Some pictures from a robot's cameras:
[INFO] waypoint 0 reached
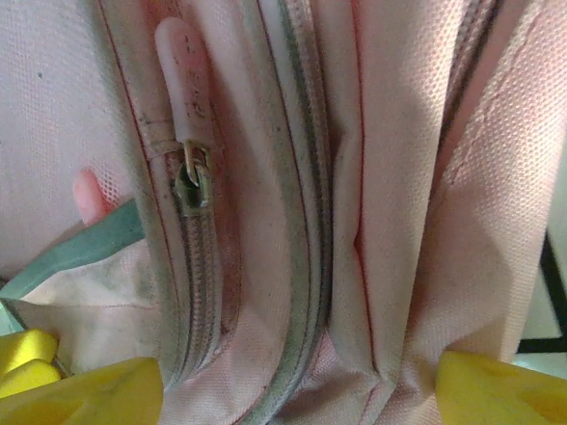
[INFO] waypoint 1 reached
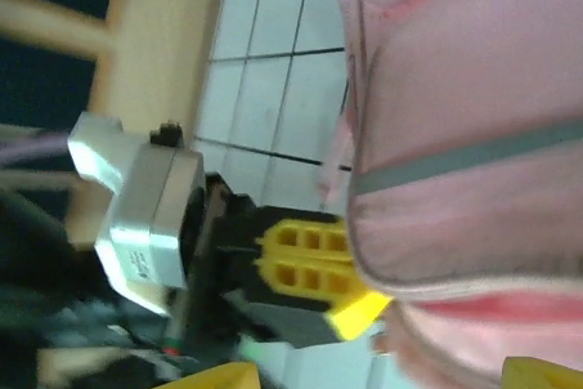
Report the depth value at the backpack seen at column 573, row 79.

176 millimeters.

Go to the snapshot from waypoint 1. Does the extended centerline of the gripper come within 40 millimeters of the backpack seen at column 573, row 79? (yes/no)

No.

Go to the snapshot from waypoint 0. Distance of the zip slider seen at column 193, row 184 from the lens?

99 millimeters.

